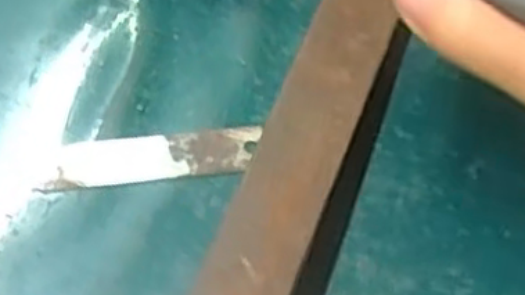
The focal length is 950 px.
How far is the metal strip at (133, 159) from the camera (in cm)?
35.3
